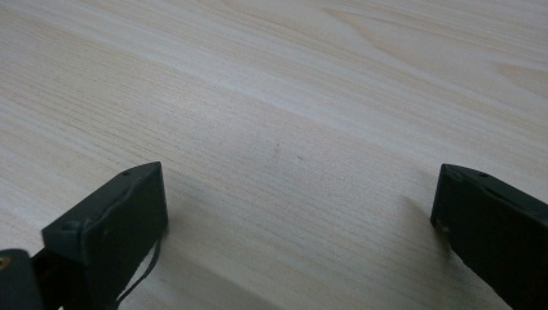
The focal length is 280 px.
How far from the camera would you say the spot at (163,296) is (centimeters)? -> 9.9 cm
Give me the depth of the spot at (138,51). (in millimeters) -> 164 mm
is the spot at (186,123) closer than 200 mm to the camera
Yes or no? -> yes
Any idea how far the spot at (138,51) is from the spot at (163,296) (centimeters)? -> 13.5 cm
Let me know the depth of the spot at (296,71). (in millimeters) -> 156 mm
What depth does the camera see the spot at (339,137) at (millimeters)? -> 138 mm
